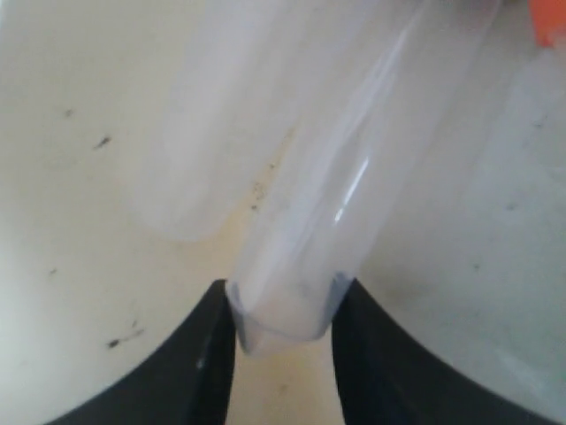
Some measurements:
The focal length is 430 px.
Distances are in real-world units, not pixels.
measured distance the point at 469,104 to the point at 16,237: 12 centimetres
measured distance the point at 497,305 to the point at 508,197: 3 centimetres
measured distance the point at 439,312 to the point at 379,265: 2 centimetres
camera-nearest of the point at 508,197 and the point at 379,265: the point at 508,197
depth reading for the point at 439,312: 13 centimetres
